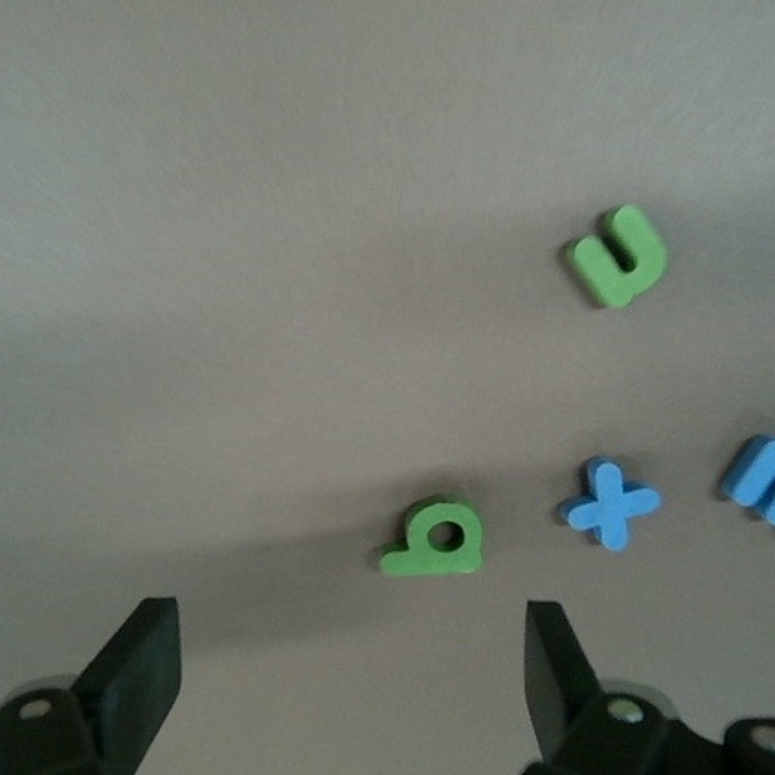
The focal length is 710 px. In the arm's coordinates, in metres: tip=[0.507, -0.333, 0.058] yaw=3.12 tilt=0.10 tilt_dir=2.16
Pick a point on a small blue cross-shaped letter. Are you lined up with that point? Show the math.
Small blue cross-shaped letter: at (612, 502)
Going straight down, the gripper lands at: (351, 541)
Gap right in the image ≈ 0.082 m
Gap up in the image ≈ 0.013 m
Image right, in the arm's axes = (cos(yaw), sin(yaw)) = (cos(3.12), sin(3.12)) = (-1.000, 0.022)
Image up, in the arm's axes = (-sin(yaw), cos(yaw)) = (-0.022, -1.000)
Move = gap right * image right + gap up * image up = 0.082 * (-1.000, 0.022) + 0.013 * (-0.022, -1.000) = (-0.082, -0.011) m
Target = tip + move = (0.507, -0.333) + (-0.082, -0.011) = (0.425, -0.344) m
Length of the move = sqrt((-0.082)^2 + (-0.011)^2) = 0.083 m
Lined up (within 0.02 m)? 0.083 >= 0.02, so no
